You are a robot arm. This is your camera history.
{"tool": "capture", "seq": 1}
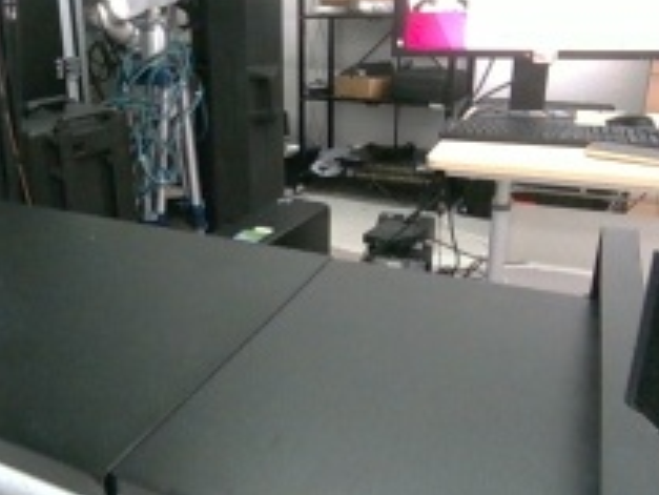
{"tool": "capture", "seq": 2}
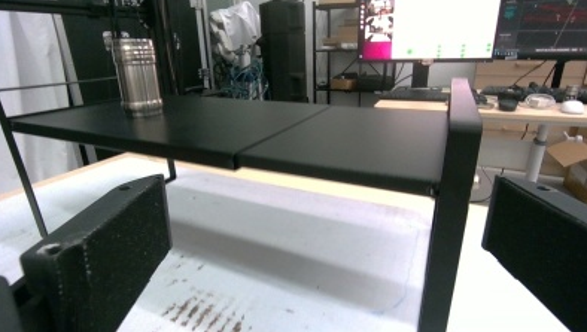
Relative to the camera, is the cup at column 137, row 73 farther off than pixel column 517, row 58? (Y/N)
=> N
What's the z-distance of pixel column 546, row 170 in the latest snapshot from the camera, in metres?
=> 1.97 meters
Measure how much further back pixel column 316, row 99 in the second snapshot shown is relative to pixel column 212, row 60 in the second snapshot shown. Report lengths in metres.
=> 0.75 meters
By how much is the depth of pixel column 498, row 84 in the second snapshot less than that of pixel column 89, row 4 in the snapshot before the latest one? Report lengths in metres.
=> 0.45 meters
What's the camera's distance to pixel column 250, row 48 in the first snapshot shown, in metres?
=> 2.44 meters
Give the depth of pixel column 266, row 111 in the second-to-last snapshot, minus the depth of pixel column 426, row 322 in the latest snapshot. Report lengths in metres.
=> 2.37 meters
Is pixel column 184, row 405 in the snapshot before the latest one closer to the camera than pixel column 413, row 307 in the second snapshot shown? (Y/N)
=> Y
